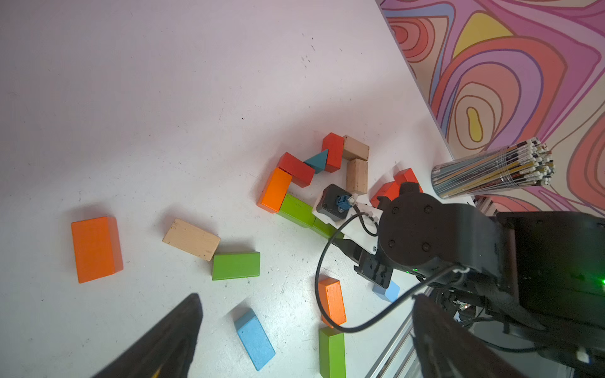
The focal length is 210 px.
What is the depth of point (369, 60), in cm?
50.5
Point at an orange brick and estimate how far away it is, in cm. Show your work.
Location: (97, 249)
Opposite edges: (92, 219), (101, 277)
Size in the image = √((101 - 92)² + (277 - 219)²) = 59 px
Real size ≈ 5.8 cm
Distance = focal length × real size / size in the image = 210 × 5.8 / 59 = 20.6 cm
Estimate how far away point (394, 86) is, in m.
0.527
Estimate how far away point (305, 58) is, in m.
0.425
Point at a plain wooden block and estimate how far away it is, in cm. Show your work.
Location: (186, 237)
Opposite edges: (169, 229), (215, 250)
Size in the image = √((215 - 169)² + (250 - 229)²) = 51 px
Real size ≈ 5.9 cm
Distance = focal length × real size / size in the image = 210 × 5.9 / 51 = 24.3 cm
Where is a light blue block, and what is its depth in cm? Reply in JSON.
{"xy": [250, 332], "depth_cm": 27.1}
